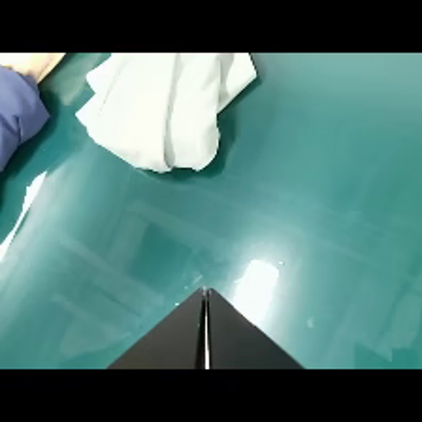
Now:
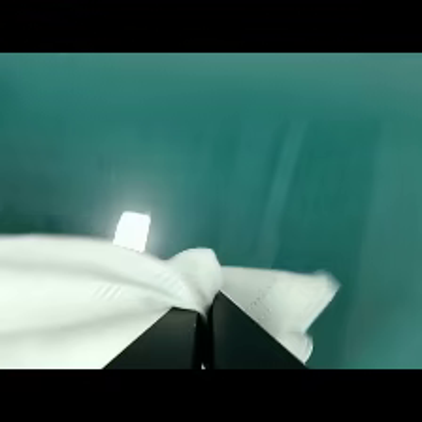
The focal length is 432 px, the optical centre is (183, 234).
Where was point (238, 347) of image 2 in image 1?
on the gripper
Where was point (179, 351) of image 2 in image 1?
on the gripper
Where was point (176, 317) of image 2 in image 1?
on the gripper
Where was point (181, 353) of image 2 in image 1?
on the gripper
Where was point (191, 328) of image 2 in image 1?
on the gripper
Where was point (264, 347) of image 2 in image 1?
on the gripper
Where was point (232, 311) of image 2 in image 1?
on the gripper
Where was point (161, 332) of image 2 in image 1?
on the gripper
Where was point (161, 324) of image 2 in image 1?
on the gripper
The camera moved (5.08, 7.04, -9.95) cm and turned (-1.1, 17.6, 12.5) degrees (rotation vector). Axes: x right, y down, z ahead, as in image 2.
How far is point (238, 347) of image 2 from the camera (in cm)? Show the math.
Match in image 1: it moves with the camera, so can't triangulate
Depth by eye ≈ 11.5 cm
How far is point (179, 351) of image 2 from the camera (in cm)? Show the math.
Match in image 1: it moves with the camera, so can't triangulate
Depth by eye ≈ 11.5 cm
